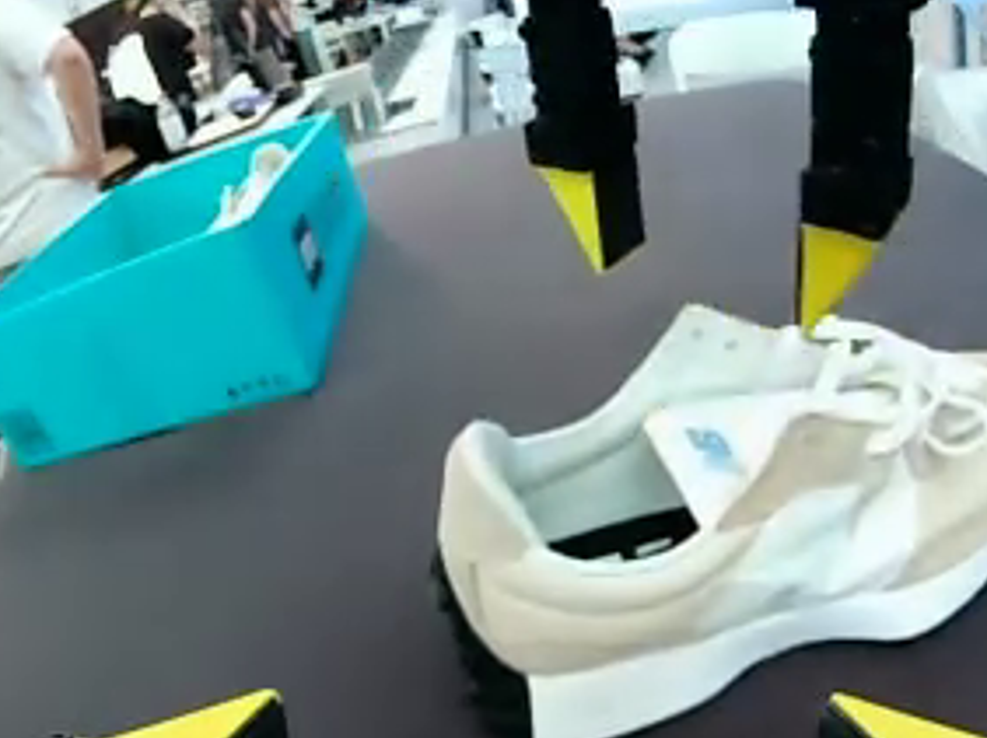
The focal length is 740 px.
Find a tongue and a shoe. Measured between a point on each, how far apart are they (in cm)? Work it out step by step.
Tongue: at (715, 445), depth ≈ 25.5 cm
Shoe: at (778, 487), depth ≈ 22.4 cm
Difference across the image ≈ 1.8 cm
Depth difference = 25.5 - 22.4 = 3.1 cm
Distance = sqrt(difference across the image^2 + depth difference^2) = sqrt(1.8^2 + 3.1^2) = 3.6 cm
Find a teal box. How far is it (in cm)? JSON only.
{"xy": [155, 320], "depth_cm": 46.8}
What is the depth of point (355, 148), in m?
2.481
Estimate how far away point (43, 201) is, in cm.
131.1
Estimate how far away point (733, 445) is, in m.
0.254
